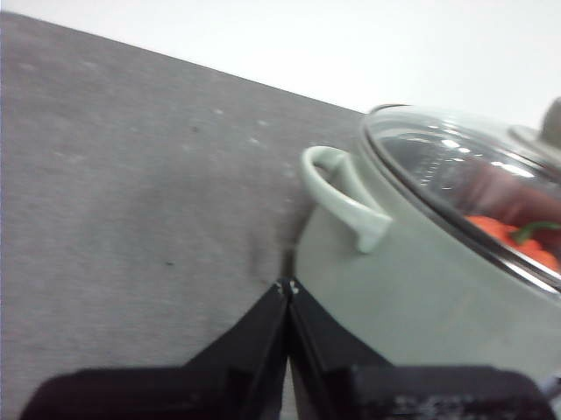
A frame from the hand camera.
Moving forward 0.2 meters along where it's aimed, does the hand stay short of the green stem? no
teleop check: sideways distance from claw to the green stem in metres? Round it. right: 0.16
